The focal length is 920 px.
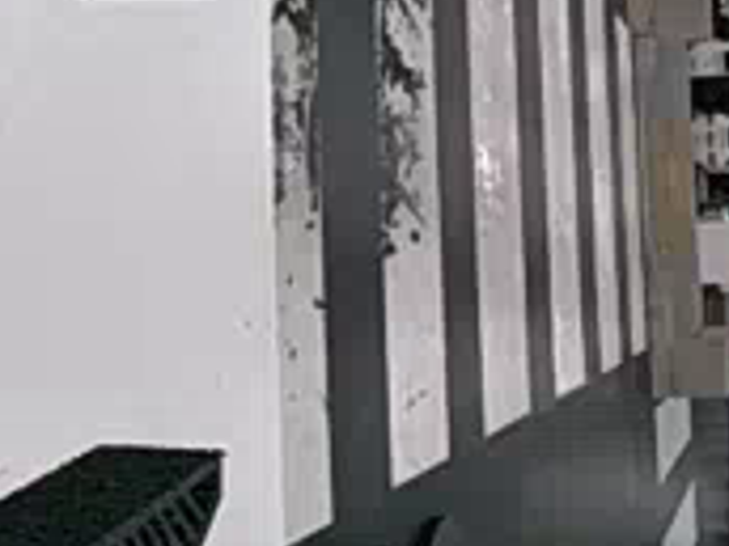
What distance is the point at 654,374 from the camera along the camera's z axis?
6.292 m

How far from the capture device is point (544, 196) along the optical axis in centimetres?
397.6

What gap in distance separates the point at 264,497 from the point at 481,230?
2.695m

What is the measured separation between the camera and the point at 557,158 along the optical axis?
4206mm

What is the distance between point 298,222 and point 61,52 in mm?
1675

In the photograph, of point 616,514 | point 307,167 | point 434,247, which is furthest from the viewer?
point 616,514

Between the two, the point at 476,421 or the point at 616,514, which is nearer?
the point at 476,421

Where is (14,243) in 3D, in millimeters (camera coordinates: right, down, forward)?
(-148, -14, 437)

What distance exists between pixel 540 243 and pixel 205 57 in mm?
3444

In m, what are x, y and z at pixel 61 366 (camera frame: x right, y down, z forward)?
(-0.134, 0.041, 0.459)

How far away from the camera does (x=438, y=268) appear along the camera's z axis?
9.419ft

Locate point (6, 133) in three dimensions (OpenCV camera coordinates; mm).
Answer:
(-152, -62, 435)

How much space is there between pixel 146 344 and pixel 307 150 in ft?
5.604

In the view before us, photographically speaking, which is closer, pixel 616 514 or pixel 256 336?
pixel 256 336

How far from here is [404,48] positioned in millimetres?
2685

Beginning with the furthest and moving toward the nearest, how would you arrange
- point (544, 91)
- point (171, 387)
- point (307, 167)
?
point (544, 91)
point (307, 167)
point (171, 387)

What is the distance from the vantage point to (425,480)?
8.952 feet

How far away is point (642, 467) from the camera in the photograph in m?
5.808

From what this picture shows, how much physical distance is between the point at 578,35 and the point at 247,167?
4.403 m

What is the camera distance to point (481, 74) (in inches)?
129.92

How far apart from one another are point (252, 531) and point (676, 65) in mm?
7420

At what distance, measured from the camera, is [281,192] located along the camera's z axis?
6.843 feet

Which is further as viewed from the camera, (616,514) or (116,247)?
(616,514)
